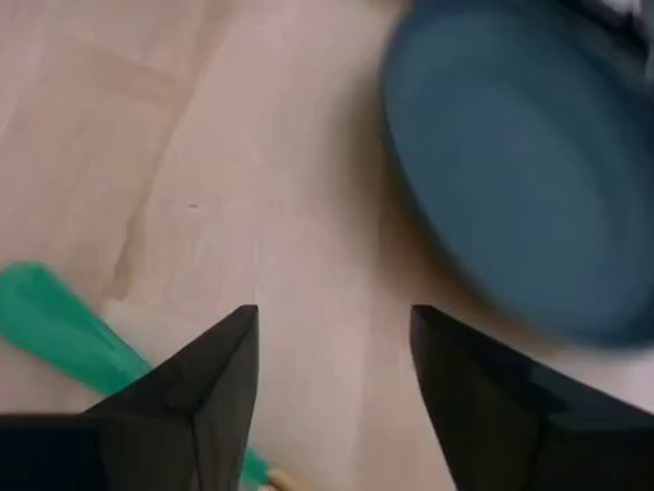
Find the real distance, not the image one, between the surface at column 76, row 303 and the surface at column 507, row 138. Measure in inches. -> Approx. 8.4 in
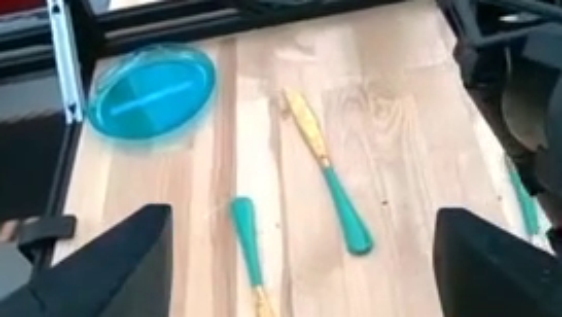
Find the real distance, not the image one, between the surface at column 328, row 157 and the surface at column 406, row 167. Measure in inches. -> Approx. 3.0 in
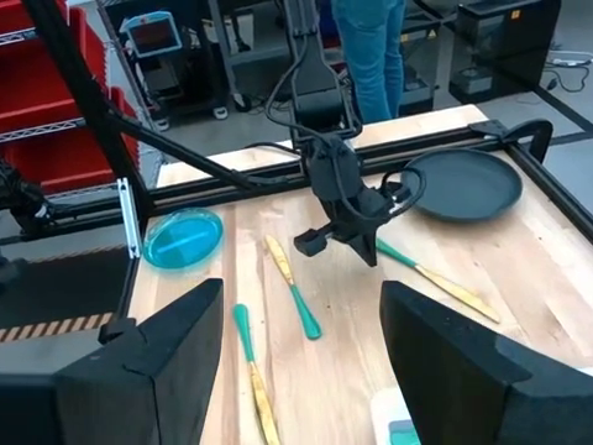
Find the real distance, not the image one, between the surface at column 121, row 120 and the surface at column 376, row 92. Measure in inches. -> Approx. 53.9 in
